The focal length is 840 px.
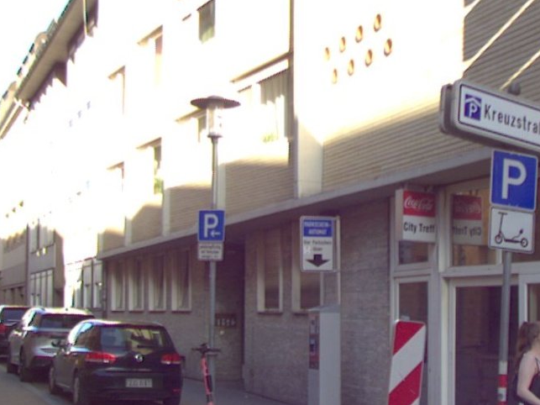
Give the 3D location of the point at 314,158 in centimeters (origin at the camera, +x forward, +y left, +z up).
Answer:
(1255, -68, 63)

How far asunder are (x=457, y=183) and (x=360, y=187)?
1.45 m

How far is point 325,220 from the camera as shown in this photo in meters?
11.7

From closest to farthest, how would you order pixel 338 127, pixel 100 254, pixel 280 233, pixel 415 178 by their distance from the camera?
1. pixel 415 178
2. pixel 338 127
3. pixel 280 233
4. pixel 100 254

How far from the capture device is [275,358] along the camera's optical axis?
48.8ft

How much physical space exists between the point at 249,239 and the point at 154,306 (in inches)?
261

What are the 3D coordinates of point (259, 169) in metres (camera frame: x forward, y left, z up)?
(14.94, 0.18, 0.56)

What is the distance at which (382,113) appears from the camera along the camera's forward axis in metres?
11.1

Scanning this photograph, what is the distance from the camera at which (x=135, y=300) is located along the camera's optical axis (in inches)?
938

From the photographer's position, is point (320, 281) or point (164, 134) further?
point (164, 134)

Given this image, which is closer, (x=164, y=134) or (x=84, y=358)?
(x=84, y=358)

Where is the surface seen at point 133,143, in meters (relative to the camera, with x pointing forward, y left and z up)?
(22.75, 3.64, 1.52)

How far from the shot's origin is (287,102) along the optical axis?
49.6 feet

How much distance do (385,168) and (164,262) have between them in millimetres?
12727

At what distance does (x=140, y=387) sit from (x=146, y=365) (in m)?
0.38

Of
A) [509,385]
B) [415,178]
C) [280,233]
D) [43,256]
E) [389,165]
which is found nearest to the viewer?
[509,385]

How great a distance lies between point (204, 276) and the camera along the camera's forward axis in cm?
1883

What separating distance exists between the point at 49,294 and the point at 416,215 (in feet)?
93.5

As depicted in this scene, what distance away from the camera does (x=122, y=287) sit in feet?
83.8

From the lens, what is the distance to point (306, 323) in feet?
44.4

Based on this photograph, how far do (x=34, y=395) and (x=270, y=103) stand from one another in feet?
22.4

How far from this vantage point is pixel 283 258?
14679 millimetres
